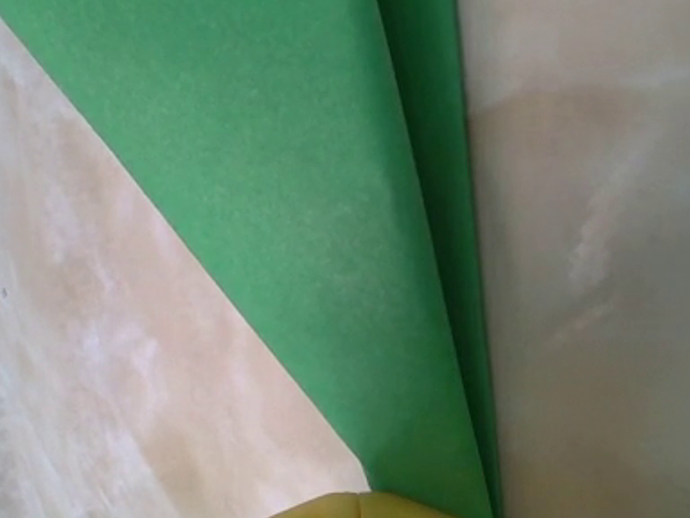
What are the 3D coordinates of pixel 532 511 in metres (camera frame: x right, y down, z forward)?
(0.020, 0.026, 0.073)

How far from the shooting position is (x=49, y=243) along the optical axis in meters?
0.175

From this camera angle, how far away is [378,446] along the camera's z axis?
0.088m

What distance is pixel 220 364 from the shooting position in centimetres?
12.0

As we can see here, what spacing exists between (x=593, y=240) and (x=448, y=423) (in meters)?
0.028

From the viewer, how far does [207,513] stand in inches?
5.41

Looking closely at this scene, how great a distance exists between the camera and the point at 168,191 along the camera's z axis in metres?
0.104

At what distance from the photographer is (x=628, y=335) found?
60 mm

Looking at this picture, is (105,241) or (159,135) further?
(105,241)

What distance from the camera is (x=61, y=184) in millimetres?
159

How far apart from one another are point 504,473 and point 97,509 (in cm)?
15.2

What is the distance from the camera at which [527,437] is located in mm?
71

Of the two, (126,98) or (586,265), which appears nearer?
(586,265)

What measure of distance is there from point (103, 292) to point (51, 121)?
0.040 metres

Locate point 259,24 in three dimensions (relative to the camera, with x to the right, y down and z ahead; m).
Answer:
(-0.010, -0.027, 0.082)

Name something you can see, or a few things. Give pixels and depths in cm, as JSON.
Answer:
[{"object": "paper", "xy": [232, 126], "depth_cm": 9.0}]

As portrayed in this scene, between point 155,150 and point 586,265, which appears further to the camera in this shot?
point 155,150

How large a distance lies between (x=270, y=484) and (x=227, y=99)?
0.063 m
